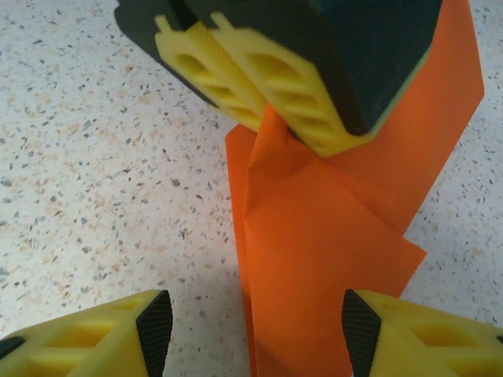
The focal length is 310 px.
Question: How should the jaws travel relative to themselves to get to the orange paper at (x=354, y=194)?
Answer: 4.5 cm to the right / 0.9 cm up / 5.8 cm forward.

